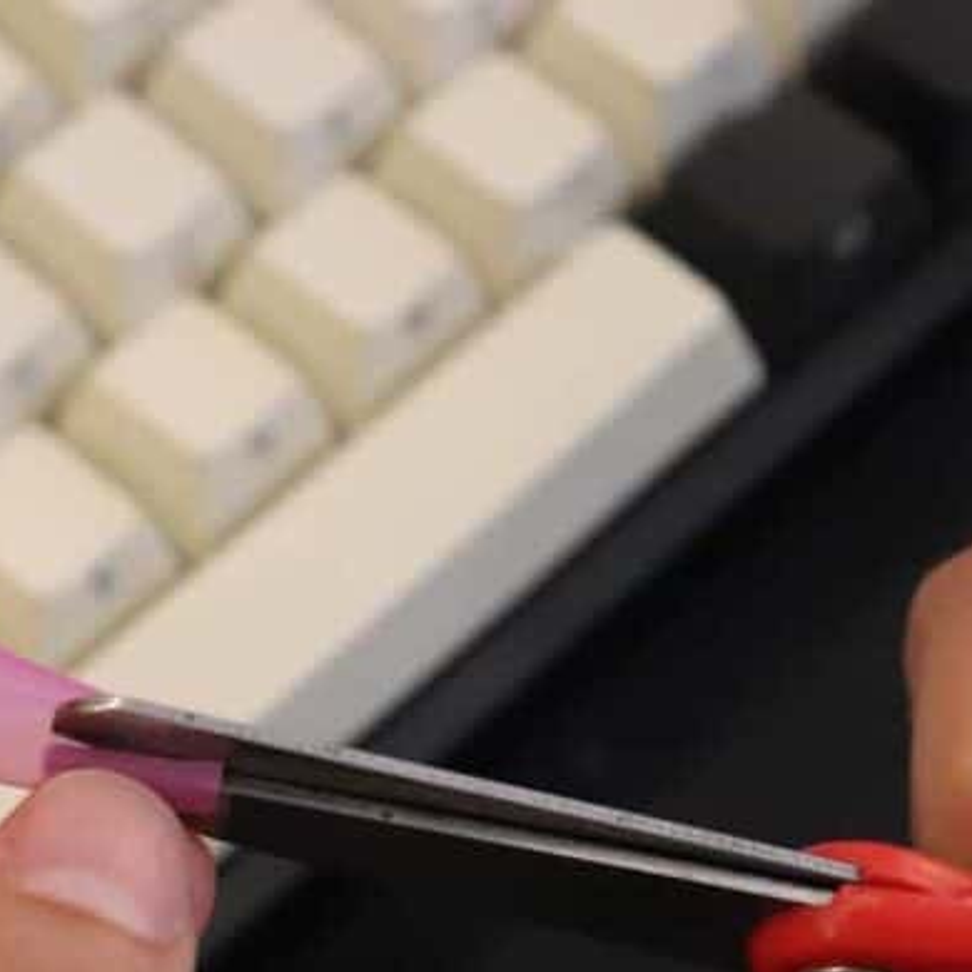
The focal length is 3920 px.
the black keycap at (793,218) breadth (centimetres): 2.3
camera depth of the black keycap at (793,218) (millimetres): 328
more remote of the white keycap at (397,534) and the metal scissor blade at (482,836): white keycap
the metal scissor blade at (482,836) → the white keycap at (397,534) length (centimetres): 5.6
